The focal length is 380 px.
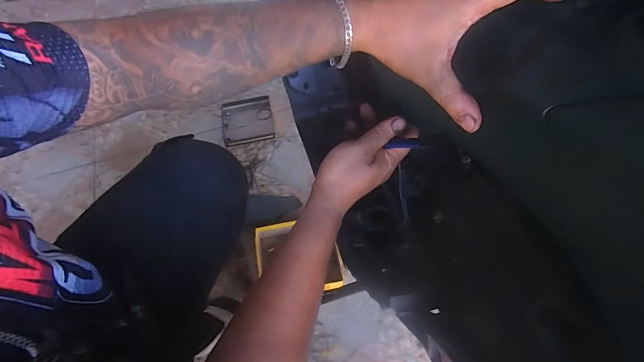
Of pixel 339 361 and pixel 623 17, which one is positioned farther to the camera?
pixel 339 361

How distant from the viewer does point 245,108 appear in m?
1.13

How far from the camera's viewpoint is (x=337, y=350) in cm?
74.7

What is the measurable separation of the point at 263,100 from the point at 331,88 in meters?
0.50

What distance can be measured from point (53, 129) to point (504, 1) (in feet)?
1.21

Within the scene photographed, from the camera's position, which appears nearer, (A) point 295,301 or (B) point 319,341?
(A) point 295,301

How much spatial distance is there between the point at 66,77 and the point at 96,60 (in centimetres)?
3.0

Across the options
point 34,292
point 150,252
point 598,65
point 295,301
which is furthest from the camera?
point 150,252

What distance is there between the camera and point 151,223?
0.45 m

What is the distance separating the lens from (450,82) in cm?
30.6

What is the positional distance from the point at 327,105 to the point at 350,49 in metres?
0.36

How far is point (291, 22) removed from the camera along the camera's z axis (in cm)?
32.2

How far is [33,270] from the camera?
26.8cm

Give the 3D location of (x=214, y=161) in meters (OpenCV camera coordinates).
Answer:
(-0.137, -0.025, 0.483)

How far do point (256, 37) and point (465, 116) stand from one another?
186 millimetres

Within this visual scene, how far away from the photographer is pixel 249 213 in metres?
0.89

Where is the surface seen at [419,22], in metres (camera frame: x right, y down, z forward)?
(0.074, -0.121, 0.295)

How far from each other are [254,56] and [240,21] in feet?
0.10

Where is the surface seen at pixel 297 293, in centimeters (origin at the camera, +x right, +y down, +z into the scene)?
(-2.3, 10.6, 35.6)

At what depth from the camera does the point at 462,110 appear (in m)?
0.31

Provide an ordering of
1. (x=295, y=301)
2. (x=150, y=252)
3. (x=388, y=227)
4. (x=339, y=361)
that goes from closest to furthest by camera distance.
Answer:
(x=295, y=301)
(x=150, y=252)
(x=388, y=227)
(x=339, y=361)

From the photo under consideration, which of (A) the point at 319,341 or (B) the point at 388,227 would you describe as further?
(A) the point at 319,341

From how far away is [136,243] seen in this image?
1.449ft
